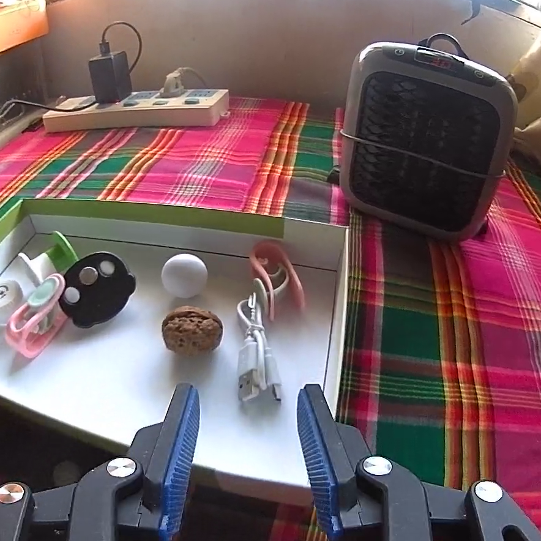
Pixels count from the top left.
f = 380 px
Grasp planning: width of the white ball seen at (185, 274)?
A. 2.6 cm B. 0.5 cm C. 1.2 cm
A
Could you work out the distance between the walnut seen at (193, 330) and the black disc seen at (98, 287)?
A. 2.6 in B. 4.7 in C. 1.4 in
A
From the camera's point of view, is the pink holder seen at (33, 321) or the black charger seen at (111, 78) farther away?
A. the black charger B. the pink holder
A
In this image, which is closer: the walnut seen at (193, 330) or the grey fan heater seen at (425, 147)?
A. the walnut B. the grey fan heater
A
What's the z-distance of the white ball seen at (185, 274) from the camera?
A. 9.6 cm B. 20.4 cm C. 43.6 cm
B
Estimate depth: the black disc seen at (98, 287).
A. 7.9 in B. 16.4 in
A
